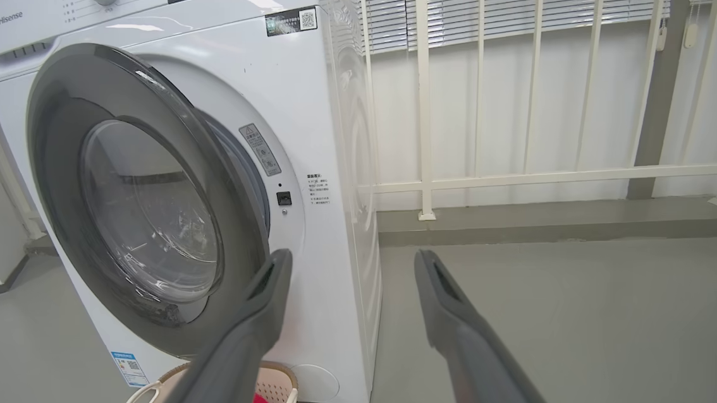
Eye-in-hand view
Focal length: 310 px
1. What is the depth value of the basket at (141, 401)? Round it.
53 cm
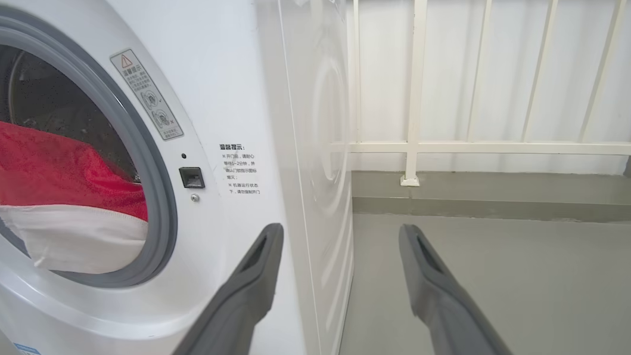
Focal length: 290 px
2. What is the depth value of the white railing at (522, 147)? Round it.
110 cm
